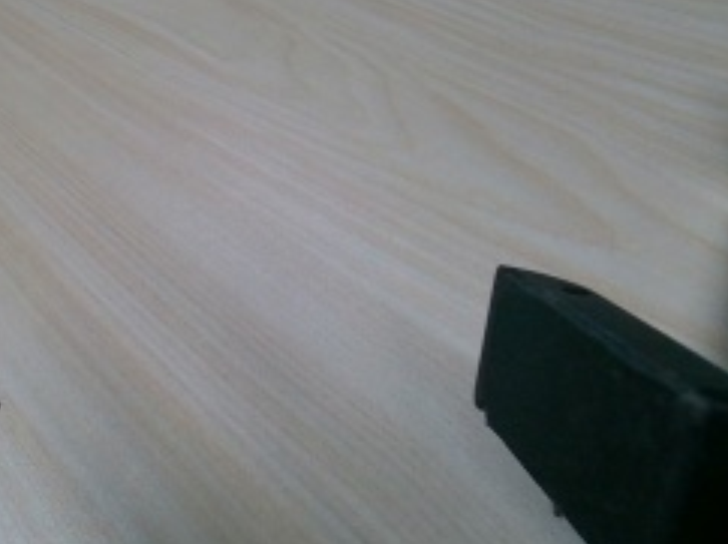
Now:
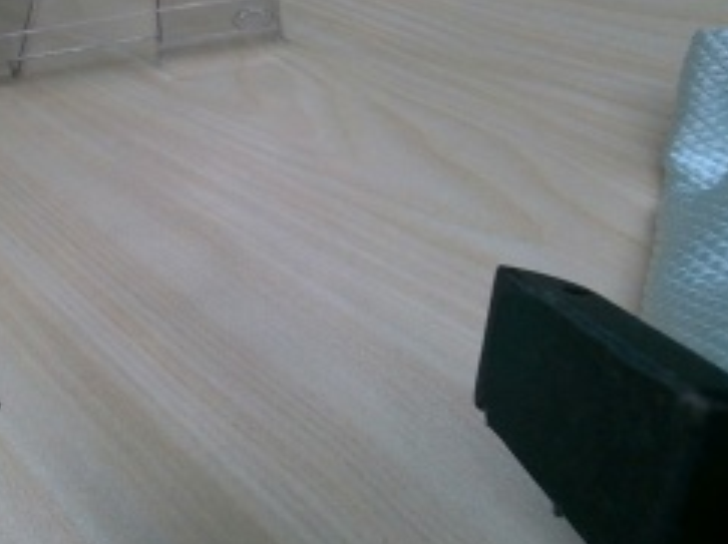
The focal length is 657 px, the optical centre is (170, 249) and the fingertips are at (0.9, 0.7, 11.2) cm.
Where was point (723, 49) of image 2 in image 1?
out of view
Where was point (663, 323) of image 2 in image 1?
out of view
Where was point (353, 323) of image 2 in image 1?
[413, 327]
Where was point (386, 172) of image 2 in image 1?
[446, 167]
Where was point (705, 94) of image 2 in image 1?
out of view
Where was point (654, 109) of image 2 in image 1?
out of view
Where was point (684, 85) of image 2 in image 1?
out of view
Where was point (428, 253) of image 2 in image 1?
[492, 255]
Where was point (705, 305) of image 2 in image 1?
out of view
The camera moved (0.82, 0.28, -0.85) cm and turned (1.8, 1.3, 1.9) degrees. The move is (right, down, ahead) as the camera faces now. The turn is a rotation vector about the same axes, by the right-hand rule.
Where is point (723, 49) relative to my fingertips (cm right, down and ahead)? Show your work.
In image 1: out of view, so can't triangulate
Estimated depth ≈ 16.0 cm
Right of the camera = (x - centre x) * depth / focal length = (723 - 170) * 16.0 / 657 = 13.5 cm
Down from the camera = (y - centre y) * depth / focal length = (49 - 249) * 16.0 / 657 = -4.9 cm
From the fingertips = (right, down, depth) - fingertips = (13.5, -4.9, 16.0) - (0.9, 0.7, 11.2) = (12.6, -5.6, 4.8) cm
Between the fingers? no
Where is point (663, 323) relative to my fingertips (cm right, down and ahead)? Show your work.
In image 1: out of view, so can't triangulate
Estimated depth ≈ 13.6 cm
Right of the camera = (x - centre x) * depth / focal length = (663 - 170) * 13.6 / 657 = 10.2 cm
Down from the camera = (y - centre y) * depth / focal length = (323 - 249) * 13.6 / 657 = 1.5 cm
From the fingertips = (right, down, depth) - fingertips = (10.2, 1.5, 13.6) - (0.9, 0.7, 11.2) = (9.3, 0.8, 2.4) cm
Between the fingers? no
